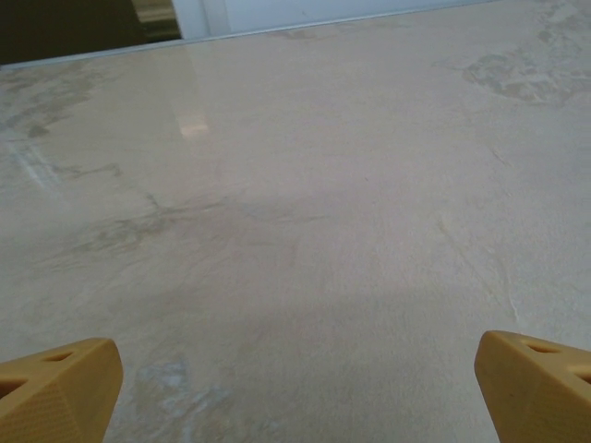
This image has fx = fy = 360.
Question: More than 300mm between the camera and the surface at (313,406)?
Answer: No.

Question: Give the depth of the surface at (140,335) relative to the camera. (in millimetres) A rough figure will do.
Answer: 172mm.

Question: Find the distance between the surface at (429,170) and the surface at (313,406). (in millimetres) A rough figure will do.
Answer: 158mm.

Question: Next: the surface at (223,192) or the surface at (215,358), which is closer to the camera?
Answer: The surface at (215,358).

